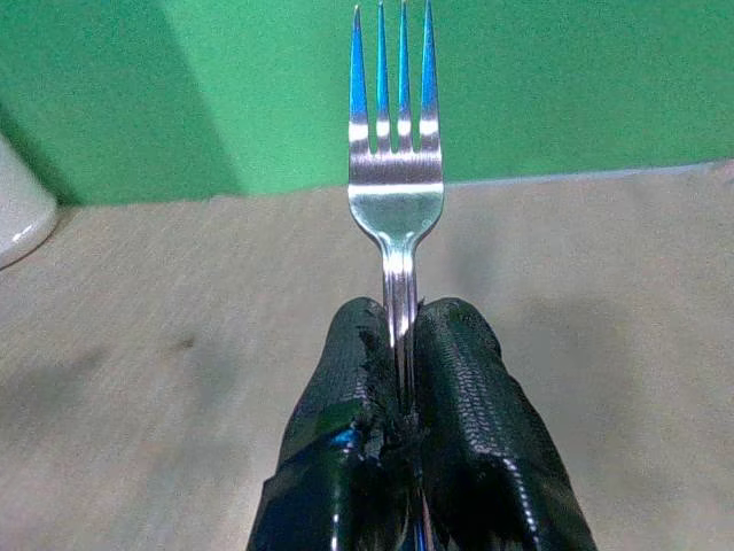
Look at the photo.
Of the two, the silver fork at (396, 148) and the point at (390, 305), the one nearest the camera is the point at (390, 305).
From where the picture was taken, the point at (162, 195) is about 400mm away.
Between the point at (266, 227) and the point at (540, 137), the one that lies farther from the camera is the point at (266, 227).
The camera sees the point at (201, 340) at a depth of 287mm.
